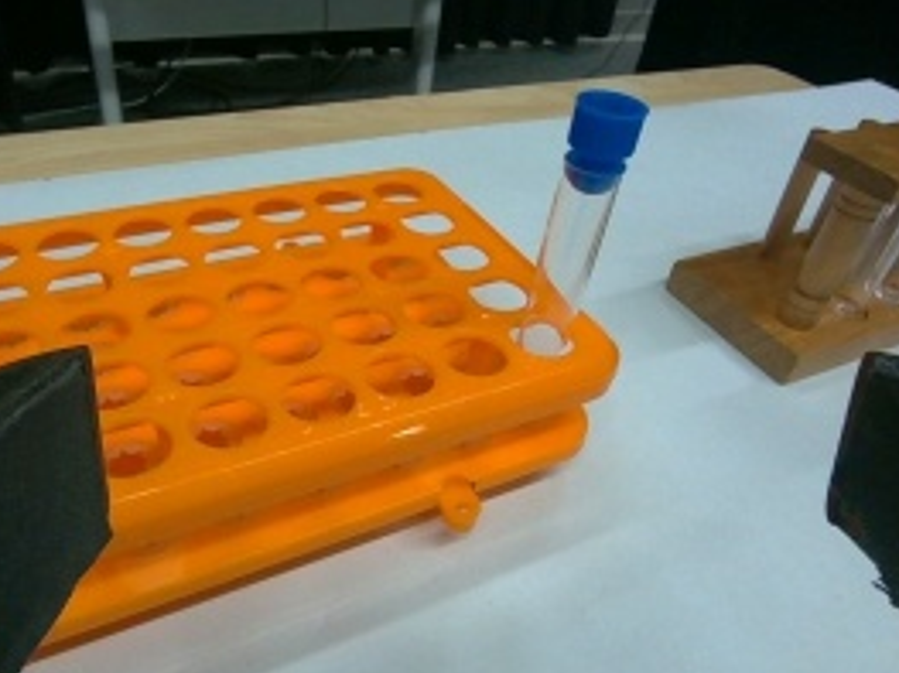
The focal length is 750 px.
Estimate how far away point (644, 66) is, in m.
1.505
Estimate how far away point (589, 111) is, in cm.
16.5
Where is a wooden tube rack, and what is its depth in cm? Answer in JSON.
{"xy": [729, 285], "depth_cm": 30.3}
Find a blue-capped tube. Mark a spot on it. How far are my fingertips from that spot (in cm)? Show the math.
Where the fingertips would meet: pixel (460, 398), depth ≈ 11.4 cm
Blue-capped tube: pixel (610, 114), depth ≈ 16.3 cm
Forward = object depth - fingertip depth = 16.3 - 11.4 = 4.9 cm
Right of the fingertips ≈ 3.7 cm
Down from the fingertips ≈ -5.9 cm
Total distance = sqrt(forward^2 + right^2 + down^2) = sqrt(4.9^2 + 3.7^2 + (-5.9)^2) = 8.5 cm
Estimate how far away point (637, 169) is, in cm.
41.5
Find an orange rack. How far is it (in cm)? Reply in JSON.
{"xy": [329, 401], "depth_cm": 18.9}
